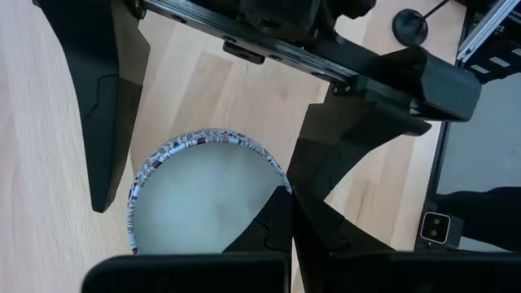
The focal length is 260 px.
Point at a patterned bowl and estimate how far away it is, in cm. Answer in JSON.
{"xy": [208, 178], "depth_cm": 10.5}
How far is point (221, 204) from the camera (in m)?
0.107
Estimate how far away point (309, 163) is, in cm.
12.3
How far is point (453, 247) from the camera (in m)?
0.380
